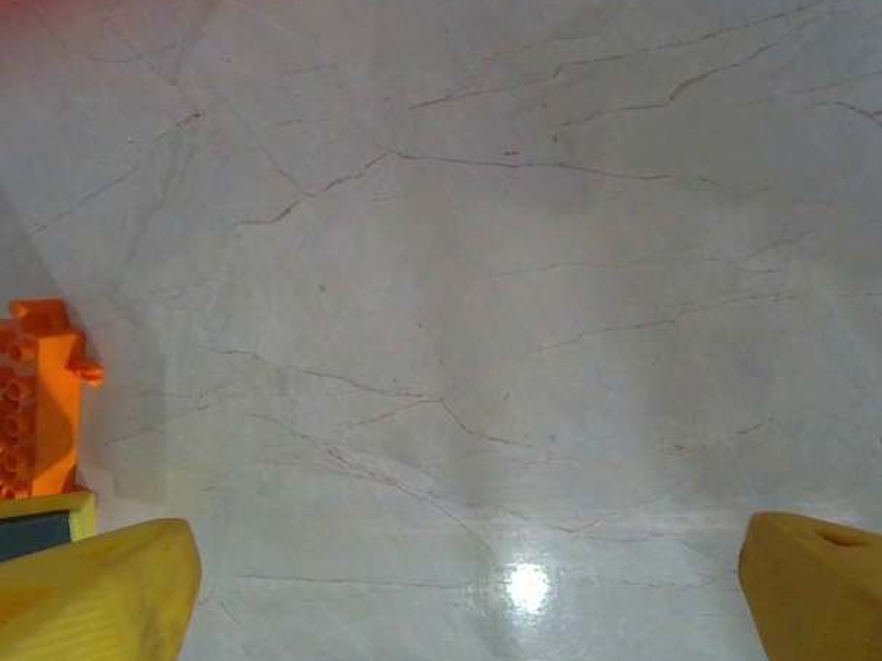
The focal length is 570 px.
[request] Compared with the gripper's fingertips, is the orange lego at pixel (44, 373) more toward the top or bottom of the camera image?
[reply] top
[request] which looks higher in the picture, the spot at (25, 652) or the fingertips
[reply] the fingertips
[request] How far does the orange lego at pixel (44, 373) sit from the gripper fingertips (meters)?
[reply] 0.23 m
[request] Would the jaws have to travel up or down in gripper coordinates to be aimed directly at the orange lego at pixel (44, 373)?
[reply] down
